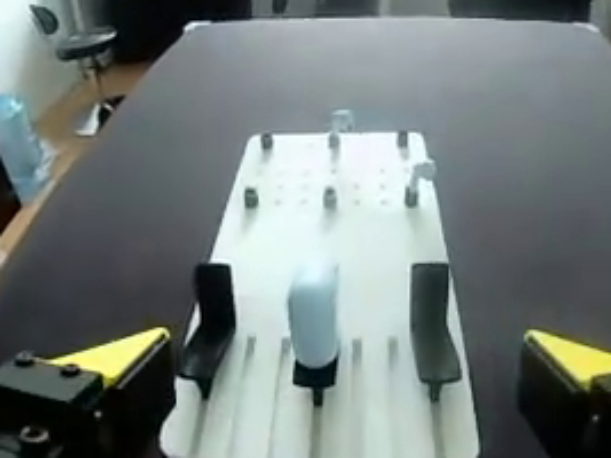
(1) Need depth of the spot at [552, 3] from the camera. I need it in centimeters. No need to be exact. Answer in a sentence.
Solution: The spot at [552, 3] sits 139 centimeters from the camera.
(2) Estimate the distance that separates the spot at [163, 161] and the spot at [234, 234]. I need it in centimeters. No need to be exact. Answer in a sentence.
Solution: As the crow flies, the spot at [163, 161] to the spot at [234, 234] is 14 centimeters.
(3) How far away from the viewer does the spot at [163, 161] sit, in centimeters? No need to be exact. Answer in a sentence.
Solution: In camera coordinates, the spot at [163, 161] has a depth of 43 centimeters.
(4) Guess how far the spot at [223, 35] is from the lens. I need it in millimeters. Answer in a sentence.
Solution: The z-distance from the camera to the spot at [223, 35] is 692 millimeters.
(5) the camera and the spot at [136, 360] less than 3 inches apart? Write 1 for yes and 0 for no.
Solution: 0
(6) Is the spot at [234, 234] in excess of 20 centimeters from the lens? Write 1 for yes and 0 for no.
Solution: 1
